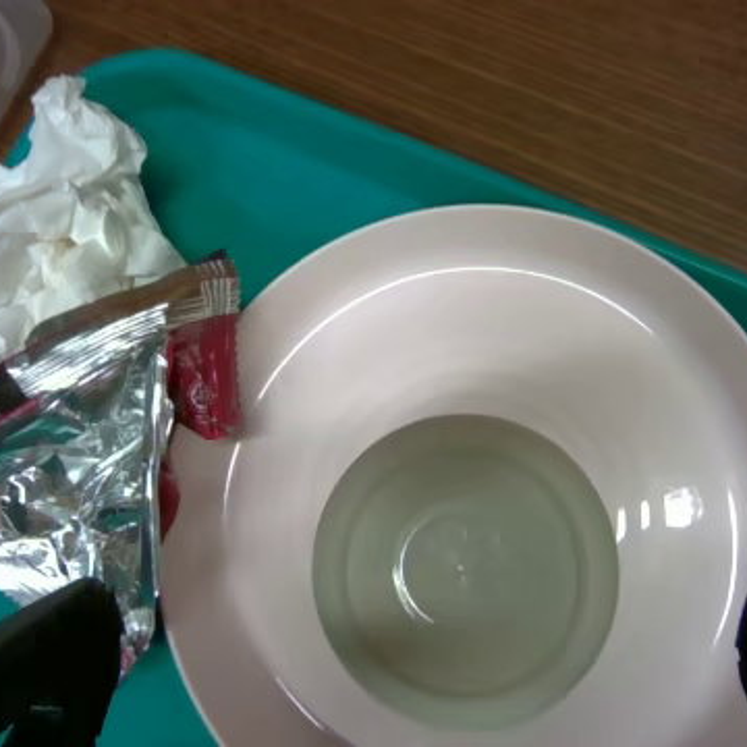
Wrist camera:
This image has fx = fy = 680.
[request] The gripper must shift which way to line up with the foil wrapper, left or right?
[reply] Left, no doubt.
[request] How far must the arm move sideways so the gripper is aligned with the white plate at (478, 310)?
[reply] 1.5 centimeters right or so.
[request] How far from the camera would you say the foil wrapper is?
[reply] Around 18.1 centimeters.
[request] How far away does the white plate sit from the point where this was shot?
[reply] Around 21.5 centimeters.
